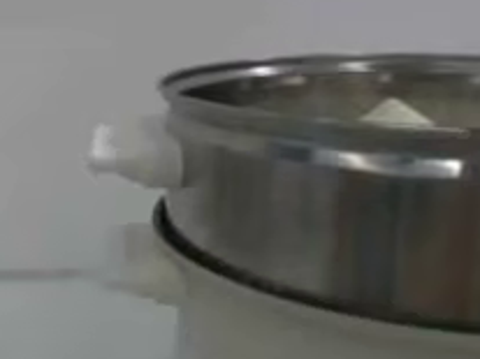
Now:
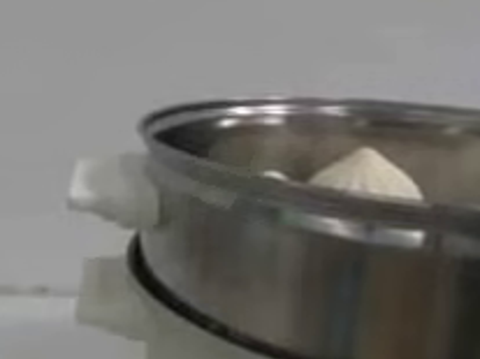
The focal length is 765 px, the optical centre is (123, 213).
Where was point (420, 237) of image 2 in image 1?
[457, 166]
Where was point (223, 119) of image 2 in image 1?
[245, 80]
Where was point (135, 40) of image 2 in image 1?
[148, 12]
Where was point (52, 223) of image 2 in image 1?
[73, 203]
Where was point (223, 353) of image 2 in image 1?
[257, 306]
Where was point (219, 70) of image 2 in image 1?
[234, 38]
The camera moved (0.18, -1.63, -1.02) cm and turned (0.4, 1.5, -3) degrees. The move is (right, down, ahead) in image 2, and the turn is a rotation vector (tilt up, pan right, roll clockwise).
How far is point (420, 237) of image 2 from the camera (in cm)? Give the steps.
Match in image 1: (457, 166)
Lens distortion: small
Without the rotation = (457, 166) rotated by (-0.4, -1.5, 3) degrees = (435, 189)
Disparity in y = 189 - 237 = -48 px
Pixels from centre = 189 - 213 = -24 px
Depth = (focal length · move down - pixels from centre · move ahead) / disparity = (765 · (-1.63) - (-24) · (-1.02)) / (-48) = (-1246.95 - 24.48) / (-48) = -1271.43 / (-48) = 26.5 cm
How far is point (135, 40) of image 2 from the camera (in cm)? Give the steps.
Match in image 1: (148, 12)
Lens distortion: small
Without the rotation = (148, 12) rotated by (-0.4, -1.5, 3) degrees = (138, 19)
Disparity in y = 19 - 40 = -21 px
Pixels from centre = 19 - 213 = -194 px
Depth = (focal length · move down - pixels from centre · move ahead) / disparity = (765 · (-1.63) - (-194) · (-1.02)) / (-21) = (-1246.95 - 197.88) / (-21) = -1444.83 / (-21) = 68.8 cm
